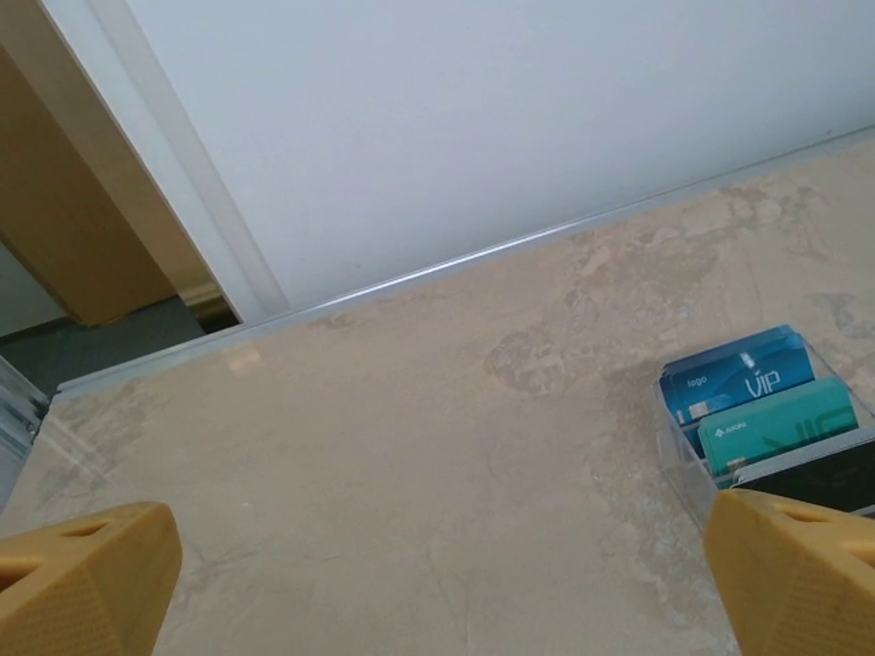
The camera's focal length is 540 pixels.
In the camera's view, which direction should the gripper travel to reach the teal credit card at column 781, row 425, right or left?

Right.

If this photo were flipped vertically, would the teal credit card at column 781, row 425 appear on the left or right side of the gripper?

Right.

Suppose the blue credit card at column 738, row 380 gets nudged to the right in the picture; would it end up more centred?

No.

